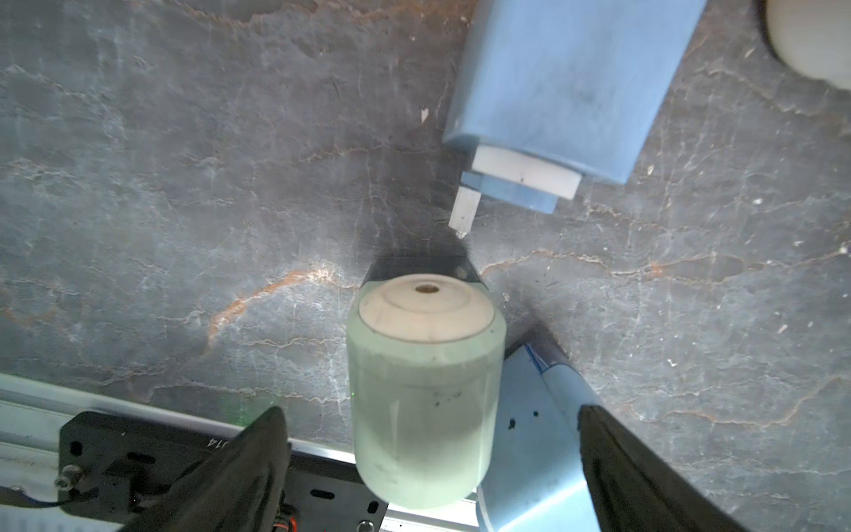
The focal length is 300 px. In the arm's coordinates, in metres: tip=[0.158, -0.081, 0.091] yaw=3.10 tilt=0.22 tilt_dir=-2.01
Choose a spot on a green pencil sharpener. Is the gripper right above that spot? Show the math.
Green pencil sharpener: pixel (423, 369)
Where the gripper would land: (429, 426)
Gap right in the picture ≈ -0.002 m
Gap up in the picture ≈ 0.024 m
Picture right, in the arm's axes = (cos(yaw), sin(yaw)) = (cos(3.10), sin(3.10)) = (-0.999, 0.042)
Picture up, in the arm's axes = (-sin(yaw), cos(yaw)) = (-0.042, -0.999)
Move = gap right × picture right + gap up × picture up = -0.002 × (-0.999, 0.042) + 0.024 × (-0.042, -0.999) = (0.001, -0.024) m
Goal = tip + move = (0.158, -0.081) + (0.001, -0.024) = (0.159, -0.105) m
Distance to move = √(0.001² + (-0.024)²) = 0.024 m
Lined up (within 0.02 m)? 0.024 ≥ 0.02, so no
